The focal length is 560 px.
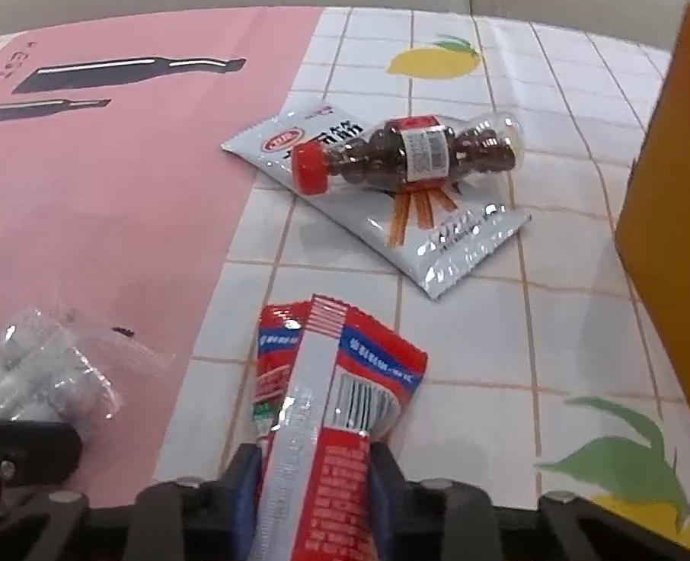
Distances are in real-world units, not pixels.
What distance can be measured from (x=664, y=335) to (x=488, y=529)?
16.7cm

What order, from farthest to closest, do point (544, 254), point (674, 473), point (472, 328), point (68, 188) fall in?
point (68, 188)
point (544, 254)
point (472, 328)
point (674, 473)

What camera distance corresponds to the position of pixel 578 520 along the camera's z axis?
3.13 inches

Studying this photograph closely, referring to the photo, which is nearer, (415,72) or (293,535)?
(293,535)

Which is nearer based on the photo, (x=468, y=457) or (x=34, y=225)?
(x=468, y=457)

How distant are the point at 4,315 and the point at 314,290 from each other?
135 mm

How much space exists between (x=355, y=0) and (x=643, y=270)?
37.6 cm

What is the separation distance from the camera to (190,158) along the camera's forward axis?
287 millimetres

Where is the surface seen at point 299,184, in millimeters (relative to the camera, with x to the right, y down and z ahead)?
(-18, -40, 234)

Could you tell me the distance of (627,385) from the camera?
192 mm

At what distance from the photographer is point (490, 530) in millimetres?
76

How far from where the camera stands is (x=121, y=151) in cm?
29.6

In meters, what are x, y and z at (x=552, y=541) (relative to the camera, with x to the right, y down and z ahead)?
(0.032, 0.039, 0.076)

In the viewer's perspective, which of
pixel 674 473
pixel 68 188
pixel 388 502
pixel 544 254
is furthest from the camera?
pixel 68 188

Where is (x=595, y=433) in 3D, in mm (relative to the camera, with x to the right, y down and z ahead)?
(87, 51, 179)

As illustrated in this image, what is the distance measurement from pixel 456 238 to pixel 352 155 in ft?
0.18

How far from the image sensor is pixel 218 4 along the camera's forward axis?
472mm

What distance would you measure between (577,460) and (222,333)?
5.32 inches

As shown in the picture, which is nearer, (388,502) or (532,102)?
(388,502)

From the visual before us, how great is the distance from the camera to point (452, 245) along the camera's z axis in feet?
0.76

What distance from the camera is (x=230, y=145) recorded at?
11.30 inches

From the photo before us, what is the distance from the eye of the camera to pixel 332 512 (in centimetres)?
12.3

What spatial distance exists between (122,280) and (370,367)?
0.13 m
